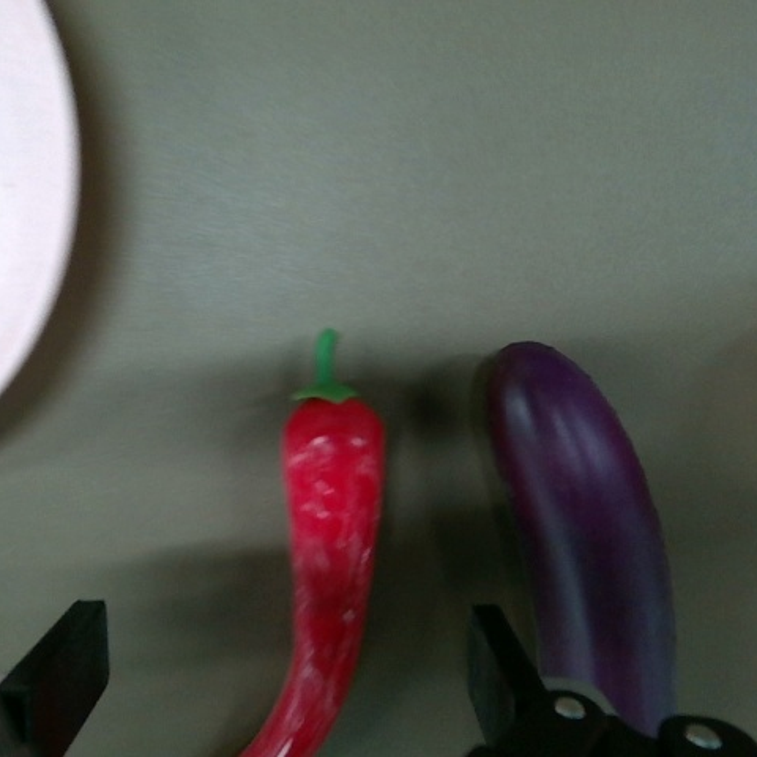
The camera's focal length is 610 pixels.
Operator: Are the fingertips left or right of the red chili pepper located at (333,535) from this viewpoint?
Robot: left
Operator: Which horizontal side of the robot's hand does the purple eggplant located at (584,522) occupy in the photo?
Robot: right
